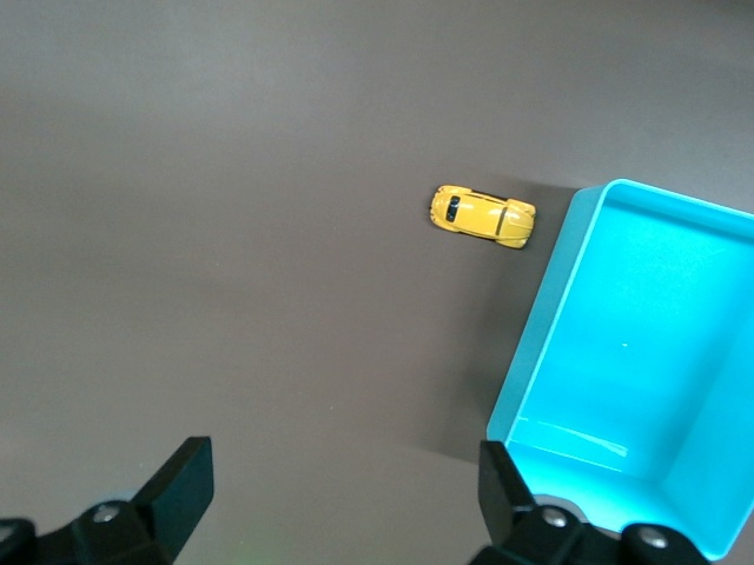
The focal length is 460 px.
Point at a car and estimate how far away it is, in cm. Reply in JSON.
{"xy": [483, 218], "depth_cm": 45.6}
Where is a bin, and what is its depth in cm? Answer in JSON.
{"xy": [533, 325], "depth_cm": 46.6}
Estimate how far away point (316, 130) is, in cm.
48.2
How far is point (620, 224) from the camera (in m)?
0.477
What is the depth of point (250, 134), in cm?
48.9
